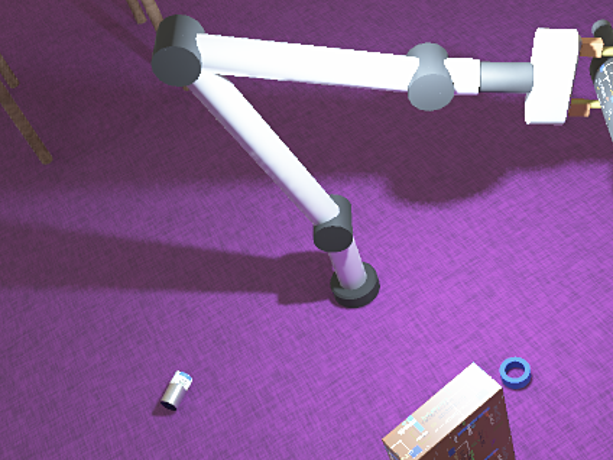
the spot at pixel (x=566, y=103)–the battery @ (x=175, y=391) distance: 0.80 metres
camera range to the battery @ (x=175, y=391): 1.50 metres
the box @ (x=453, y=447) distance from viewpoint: 1.12 metres
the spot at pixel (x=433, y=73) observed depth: 1.19 metres
